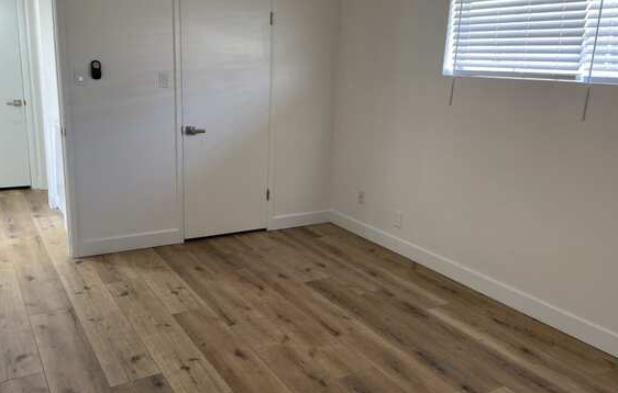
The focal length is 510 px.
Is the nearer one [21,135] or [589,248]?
[589,248]

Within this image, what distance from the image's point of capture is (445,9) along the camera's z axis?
355 cm

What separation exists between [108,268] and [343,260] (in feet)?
5.70

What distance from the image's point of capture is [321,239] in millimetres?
4497

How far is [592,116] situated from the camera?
277 centimetres

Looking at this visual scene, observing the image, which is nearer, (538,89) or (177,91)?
(538,89)

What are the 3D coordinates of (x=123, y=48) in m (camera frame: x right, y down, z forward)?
(-1.32, -1.05, 3.68)

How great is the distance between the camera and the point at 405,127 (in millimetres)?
4010

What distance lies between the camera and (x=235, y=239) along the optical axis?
174 inches

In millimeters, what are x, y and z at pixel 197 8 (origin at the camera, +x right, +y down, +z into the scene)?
(-844, -1428, 3903)

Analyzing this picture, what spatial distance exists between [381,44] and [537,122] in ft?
5.13

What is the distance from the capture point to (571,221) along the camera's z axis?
293cm

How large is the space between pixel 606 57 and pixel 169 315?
2.82 meters

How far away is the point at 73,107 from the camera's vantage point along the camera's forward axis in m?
3.61

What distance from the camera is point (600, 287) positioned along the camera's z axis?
2.83 meters

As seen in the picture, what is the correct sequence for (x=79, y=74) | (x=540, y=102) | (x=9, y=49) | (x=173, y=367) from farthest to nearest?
1. (x=9, y=49)
2. (x=79, y=74)
3. (x=540, y=102)
4. (x=173, y=367)

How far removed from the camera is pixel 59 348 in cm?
267

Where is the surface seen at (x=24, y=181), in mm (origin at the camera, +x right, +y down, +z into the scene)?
(-3191, -167, 5839)

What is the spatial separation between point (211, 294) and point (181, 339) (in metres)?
0.58

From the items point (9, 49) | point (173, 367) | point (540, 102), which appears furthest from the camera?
point (9, 49)

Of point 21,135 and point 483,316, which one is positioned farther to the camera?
point 21,135

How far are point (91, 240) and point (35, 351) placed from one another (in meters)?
1.36

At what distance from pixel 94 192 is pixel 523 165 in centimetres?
299
